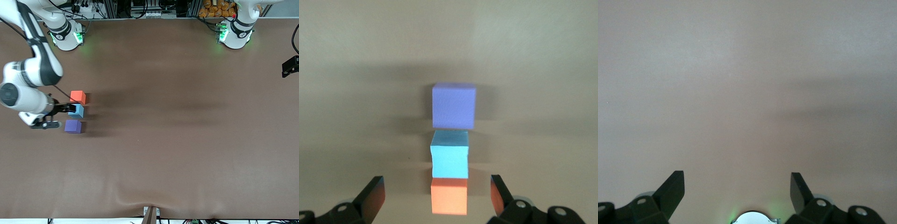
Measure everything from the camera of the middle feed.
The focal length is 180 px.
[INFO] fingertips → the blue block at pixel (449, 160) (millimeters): 119
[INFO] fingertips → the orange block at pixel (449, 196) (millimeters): 162
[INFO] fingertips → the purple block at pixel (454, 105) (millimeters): 109
